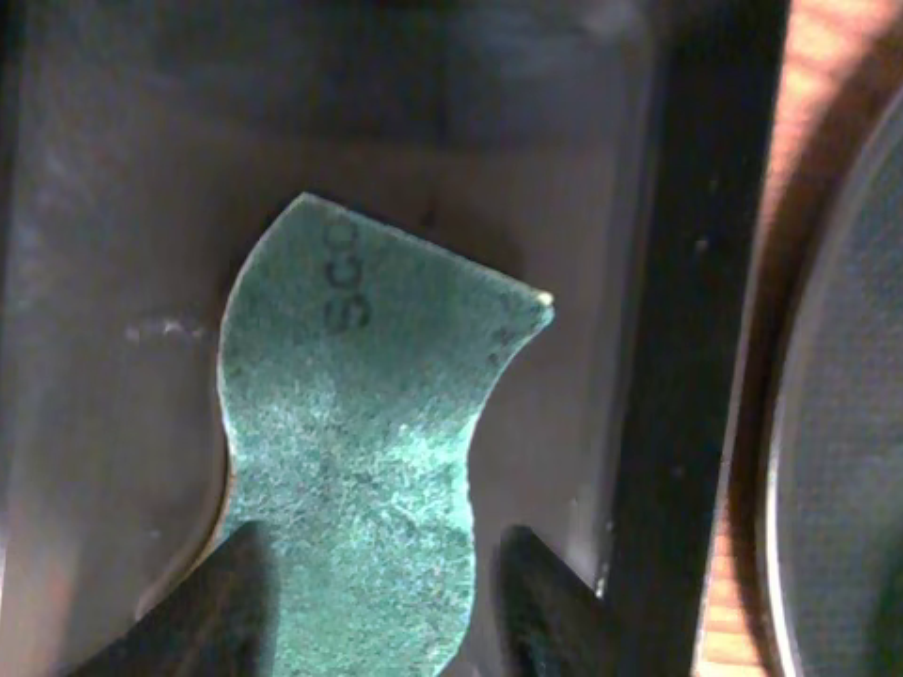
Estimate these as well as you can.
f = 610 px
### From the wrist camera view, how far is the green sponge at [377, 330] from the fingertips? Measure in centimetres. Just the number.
5.8

